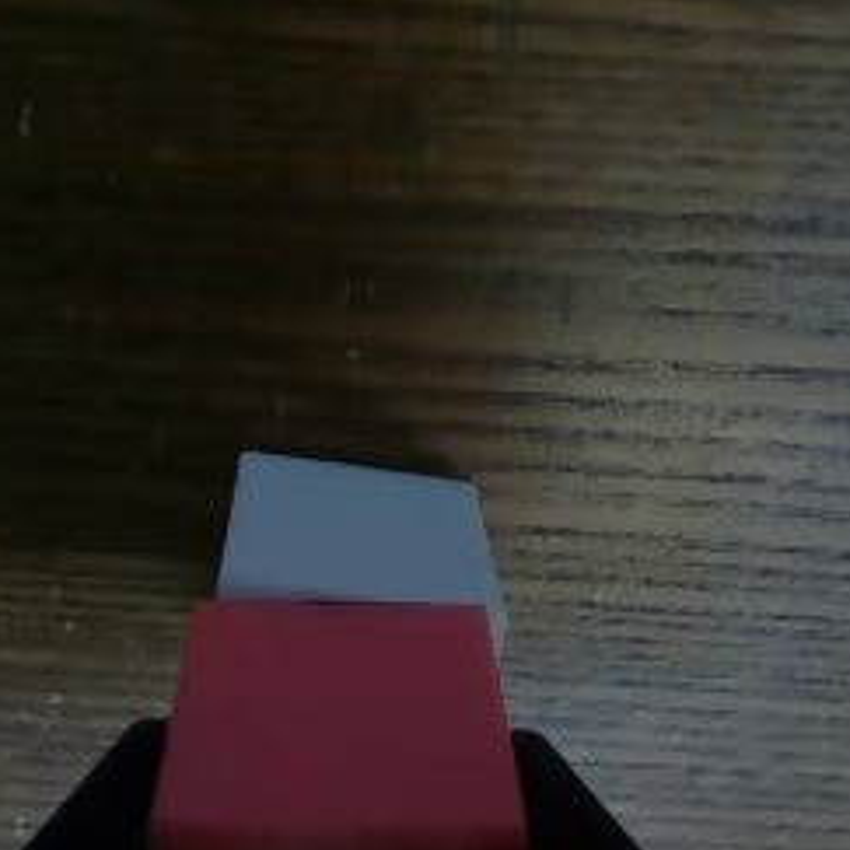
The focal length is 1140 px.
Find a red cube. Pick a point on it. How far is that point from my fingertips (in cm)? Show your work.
Where the fingertips would meet: at (324, 796), depth ≈ 9.6 cm
Red cube: at (334, 809), depth ≈ 7.8 cm
Forward = object depth - fingertip depth = 7.8 - 9.6 = -1.8 cm
Right of the fingertips ≈ 0.1 cm
Down from the fingertips ≈ -0.6 cm
Straight-line distance = sqrt(forward^2 + right^2 + down^2) = sqrt((-1.8)^2 + 0.1^2 + (-0.6)^2) = 1.9 cm
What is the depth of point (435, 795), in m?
0.079
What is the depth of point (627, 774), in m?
0.138
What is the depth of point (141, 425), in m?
0.123
